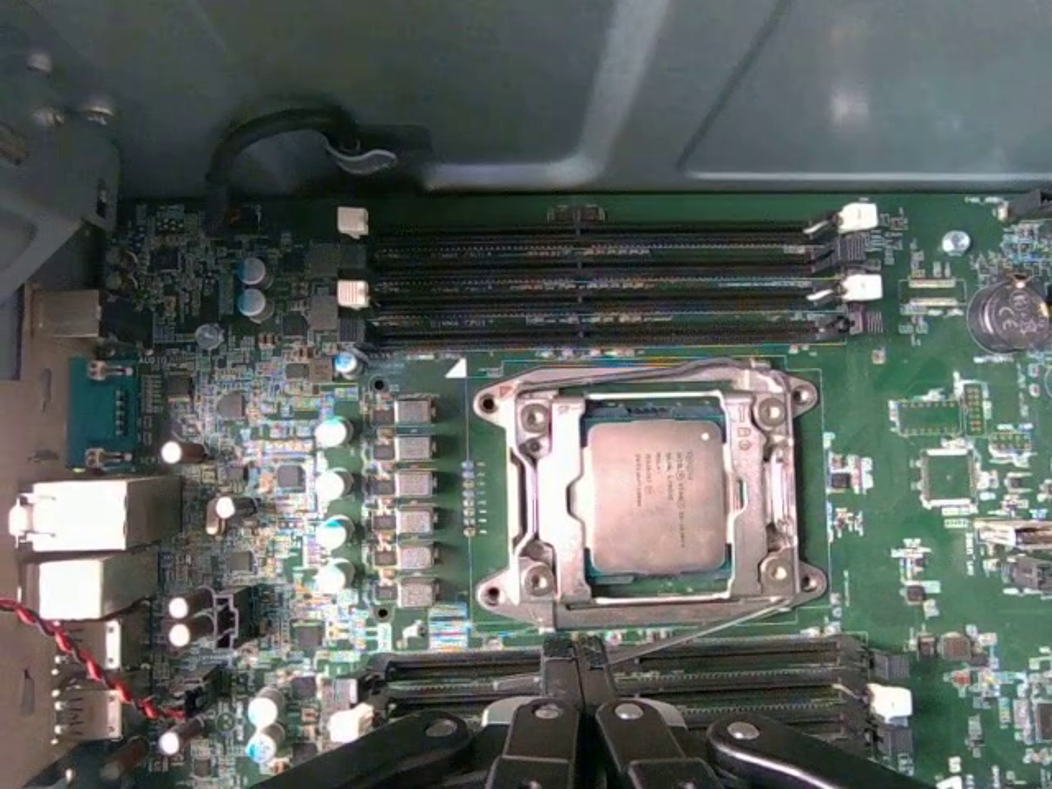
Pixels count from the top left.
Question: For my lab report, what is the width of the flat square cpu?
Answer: 4.4 cm.

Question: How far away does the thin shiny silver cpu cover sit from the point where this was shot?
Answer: 18.7 cm.

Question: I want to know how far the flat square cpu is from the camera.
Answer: 18.5 cm.

